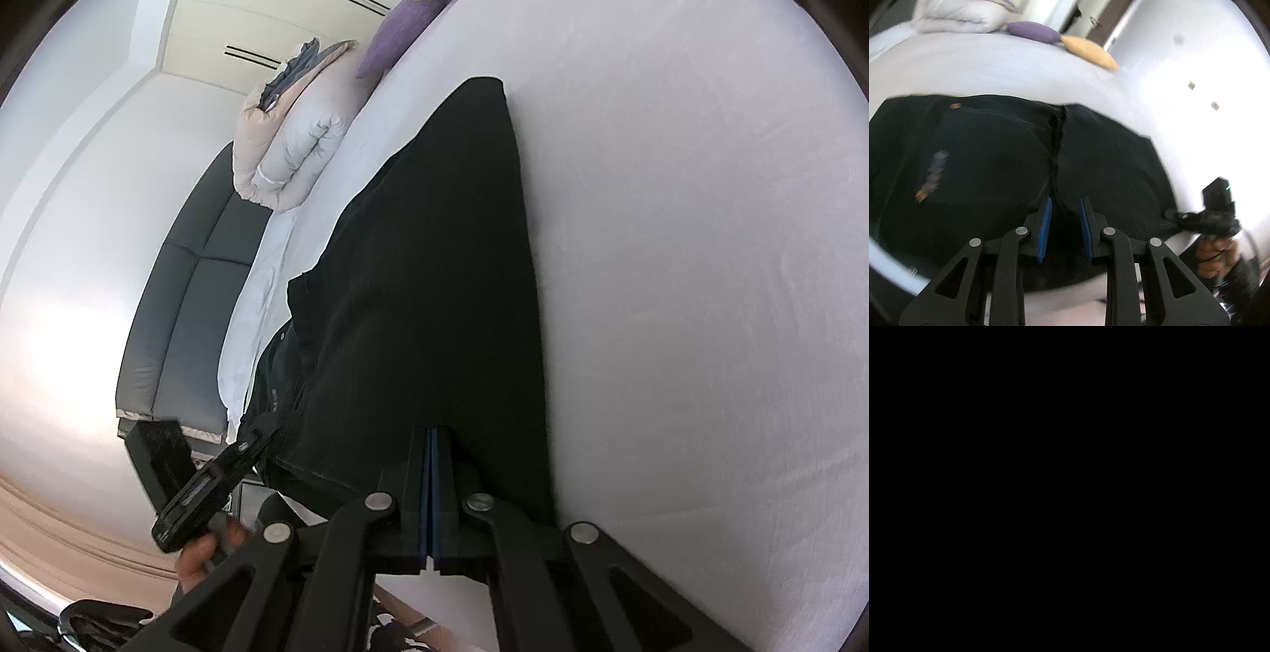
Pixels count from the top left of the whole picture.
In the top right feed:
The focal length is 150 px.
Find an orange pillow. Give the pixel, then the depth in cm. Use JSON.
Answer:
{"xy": [1089, 50], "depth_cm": 85.3}

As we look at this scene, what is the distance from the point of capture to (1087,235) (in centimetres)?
8.1

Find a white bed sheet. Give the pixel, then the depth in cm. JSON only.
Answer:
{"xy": [994, 70], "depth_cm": 33.5}

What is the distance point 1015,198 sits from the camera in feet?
0.49

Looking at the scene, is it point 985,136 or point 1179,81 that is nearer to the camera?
point 985,136

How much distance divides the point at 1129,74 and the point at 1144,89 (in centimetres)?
56.3

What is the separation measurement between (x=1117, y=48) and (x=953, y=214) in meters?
3.73

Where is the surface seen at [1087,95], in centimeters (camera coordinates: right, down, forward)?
(6.3, -20.7, 44.0)

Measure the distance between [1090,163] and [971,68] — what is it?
399mm

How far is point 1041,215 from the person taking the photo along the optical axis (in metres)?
0.10

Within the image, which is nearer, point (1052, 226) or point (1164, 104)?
point (1052, 226)

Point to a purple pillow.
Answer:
(1032,30)

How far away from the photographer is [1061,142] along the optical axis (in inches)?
9.02

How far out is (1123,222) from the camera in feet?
0.67

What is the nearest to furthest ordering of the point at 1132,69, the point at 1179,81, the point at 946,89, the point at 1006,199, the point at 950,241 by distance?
1. the point at 950,241
2. the point at 1006,199
3. the point at 946,89
4. the point at 1179,81
5. the point at 1132,69

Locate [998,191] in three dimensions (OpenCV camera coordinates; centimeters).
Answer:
(-7.0, 2.9, 14.7)

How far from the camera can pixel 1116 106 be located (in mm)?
496

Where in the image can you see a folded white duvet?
[951, 15]

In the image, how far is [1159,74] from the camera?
1627 millimetres

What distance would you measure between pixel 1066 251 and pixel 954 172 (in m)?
0.15

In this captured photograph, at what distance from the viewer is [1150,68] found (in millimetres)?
1766
